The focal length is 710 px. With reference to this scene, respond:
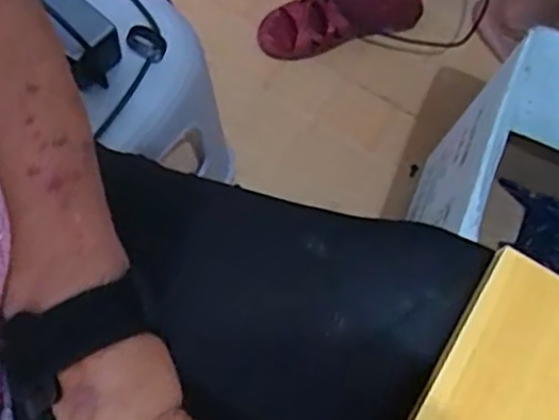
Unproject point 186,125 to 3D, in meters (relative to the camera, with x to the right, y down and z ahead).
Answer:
(-0.095, -0.085, 0.710)

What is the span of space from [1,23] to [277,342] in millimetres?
208

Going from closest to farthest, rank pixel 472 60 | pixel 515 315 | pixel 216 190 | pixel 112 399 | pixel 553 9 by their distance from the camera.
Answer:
pixel 112 399 < pixel 515 315 < pixel 216 190 < pixel 553 9 < pixel 472 60

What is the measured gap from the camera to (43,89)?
0.27m

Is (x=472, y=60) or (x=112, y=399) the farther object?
(x=472, y=60)

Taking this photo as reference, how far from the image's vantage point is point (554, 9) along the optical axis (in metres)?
0.93

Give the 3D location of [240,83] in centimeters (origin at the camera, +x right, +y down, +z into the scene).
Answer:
(-5.7, -17.5, 98.8)

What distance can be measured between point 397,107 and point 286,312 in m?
0.67

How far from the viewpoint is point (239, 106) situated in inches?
38.73

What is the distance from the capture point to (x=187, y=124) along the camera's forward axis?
0.71m

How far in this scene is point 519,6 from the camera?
96.6 cm

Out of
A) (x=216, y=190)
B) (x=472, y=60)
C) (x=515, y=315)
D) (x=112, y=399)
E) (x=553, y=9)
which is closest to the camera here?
(x=112, y=399)

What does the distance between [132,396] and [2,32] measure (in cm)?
14.5

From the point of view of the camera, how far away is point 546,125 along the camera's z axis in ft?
2.71

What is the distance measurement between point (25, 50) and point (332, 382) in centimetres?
22.4

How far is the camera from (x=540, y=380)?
1.183 ft

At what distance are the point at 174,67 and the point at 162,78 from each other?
15 millimetres

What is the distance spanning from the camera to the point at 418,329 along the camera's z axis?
378 millimetres

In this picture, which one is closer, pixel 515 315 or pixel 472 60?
pixel 515 315

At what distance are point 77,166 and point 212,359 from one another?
15.3 centimetres

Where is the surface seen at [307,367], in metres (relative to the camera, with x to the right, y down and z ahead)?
(0.013, 0.082, 0.376)

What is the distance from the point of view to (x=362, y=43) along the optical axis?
1022mm
